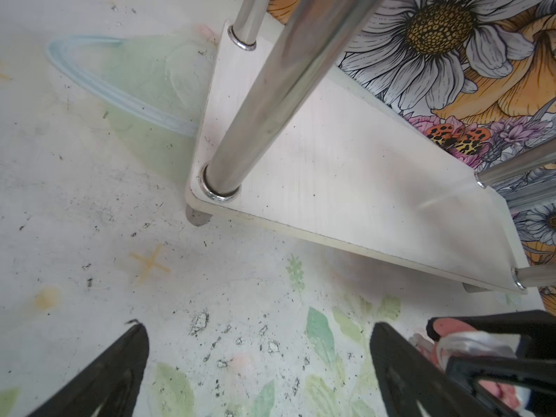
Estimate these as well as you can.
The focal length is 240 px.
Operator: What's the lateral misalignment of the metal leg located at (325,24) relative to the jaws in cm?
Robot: I need to move sideways to line up with the metal leg located at (325,24), and the move is 2.1 cm right.
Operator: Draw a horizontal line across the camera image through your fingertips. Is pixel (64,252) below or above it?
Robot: In the camera image, pixel (64,252) is above the fingertips.
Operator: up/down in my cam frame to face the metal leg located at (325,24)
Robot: Going by the hand-eye camera, the hand must shift toward the metal leg located at (325,24) up.
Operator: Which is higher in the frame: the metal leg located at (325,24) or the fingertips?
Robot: The metal leg located at (325,24) is higher in the frame.
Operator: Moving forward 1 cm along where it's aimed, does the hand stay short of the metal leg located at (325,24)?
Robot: yes
